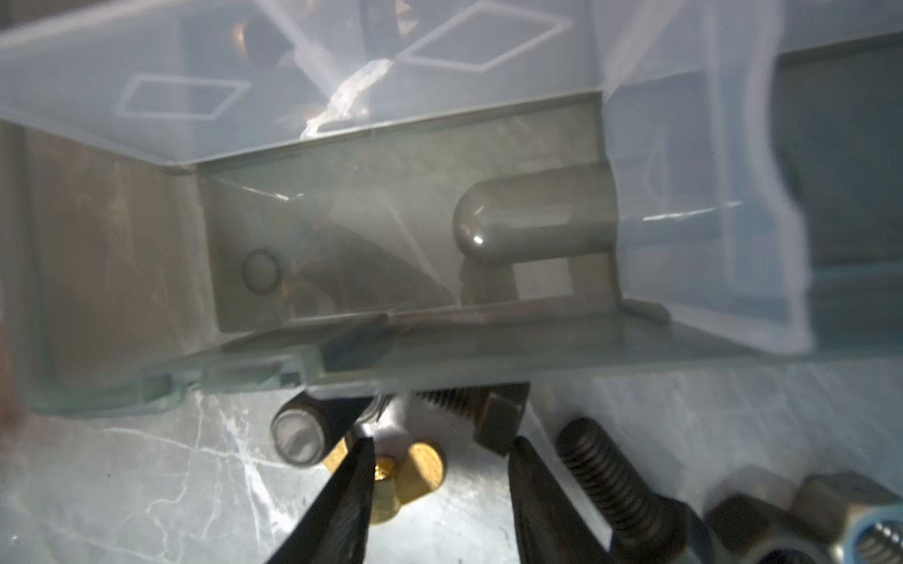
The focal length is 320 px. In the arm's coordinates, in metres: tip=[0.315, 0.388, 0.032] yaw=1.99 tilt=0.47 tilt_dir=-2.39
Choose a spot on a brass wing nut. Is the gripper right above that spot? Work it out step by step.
Brass wing nut: pixel (422, 471)
Where the gripper would land: (445, 429)
Offset right in the image: about -0.008 m
Offset up in the image: about -0.013 m
Image right, in the arm's axes = (cos(yaw), sin(yaw)) = (cos(1.99), sin(1.99)) = (-0.407, 0.913)
Image up, in the arm's axes = (-sin(yaw), cos(yaw)) = (-0.913, -0.407)
Move = offset right * image right + offset up * image up = -0.008 * (-0.407, 0.913) + (-0.013) * (-0.913, -0.407) = (0.015, -0.002) m
New position = tip + move = (0.315, 0.388) + (0.015, -0.002) = (0.330, 0.386) m
Length of the move = sqrt(0.015^2 + (-0.002)^2) = 0.015 m
Lined up (within 0.02 m)? 0.015 < 0.02, so yes
